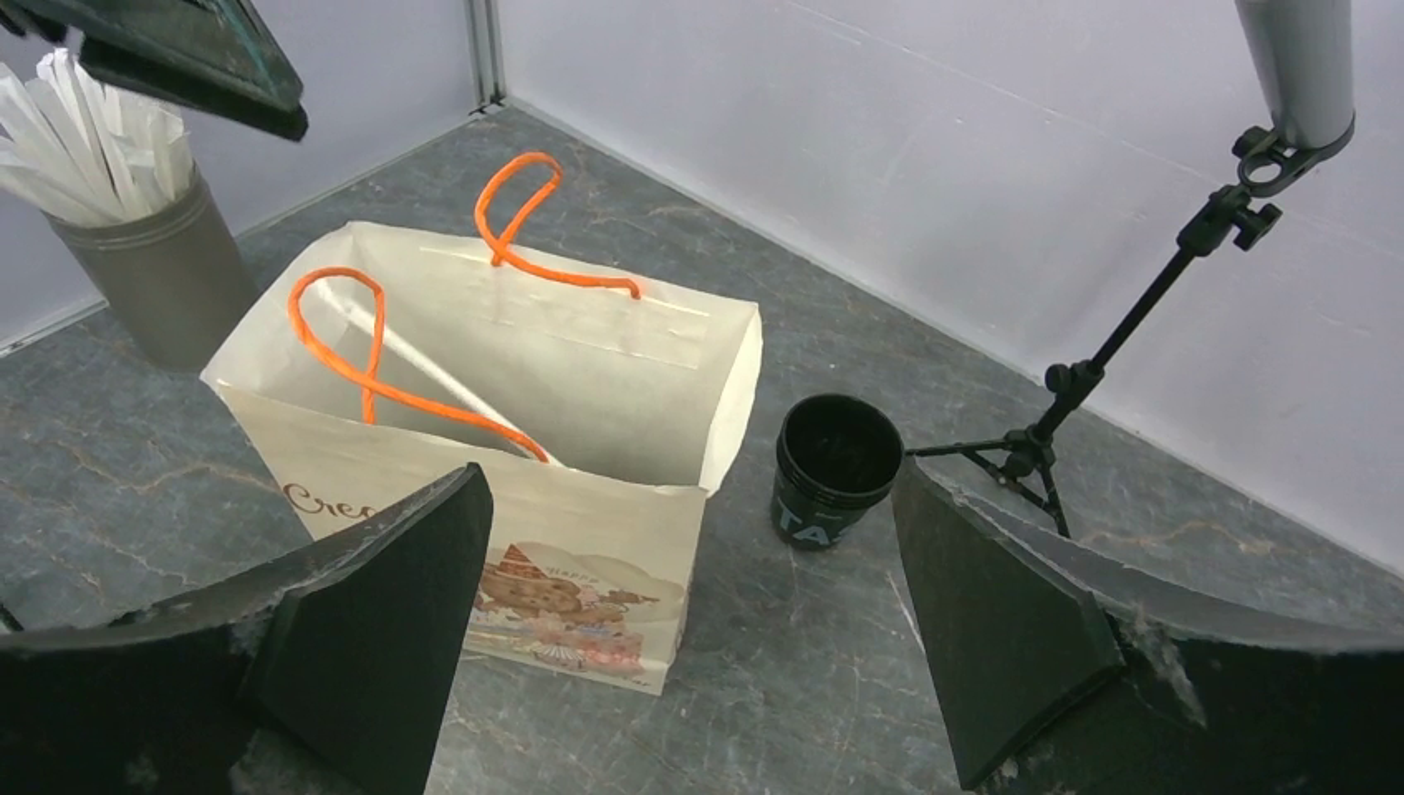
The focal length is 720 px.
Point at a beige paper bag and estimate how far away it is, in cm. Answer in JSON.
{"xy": [611, 371], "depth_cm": 40.6}
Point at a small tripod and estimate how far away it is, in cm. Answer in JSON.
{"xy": [1260, 149], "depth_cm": 39.2}
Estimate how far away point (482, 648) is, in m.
0.479
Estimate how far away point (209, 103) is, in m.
0.277
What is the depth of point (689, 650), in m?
0.514
